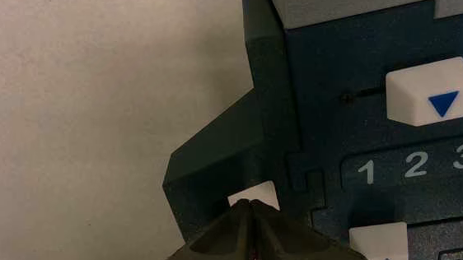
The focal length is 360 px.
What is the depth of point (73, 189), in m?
0.232
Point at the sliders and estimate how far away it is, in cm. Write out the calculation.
Position in the image: (428, 91)
Endpoints: (422, 64), (434, 123)
Size in pixels = sqrt((434 - 422)^2 + (123 - 64)^2) = 60 px
Physical size: about 1.5 cm
Distance from the camera = focal length * physical size / size in pixels = 360 * 1.5 / 60 = 9.0 cm
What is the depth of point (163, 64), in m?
0.187
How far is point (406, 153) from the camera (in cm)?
10.5
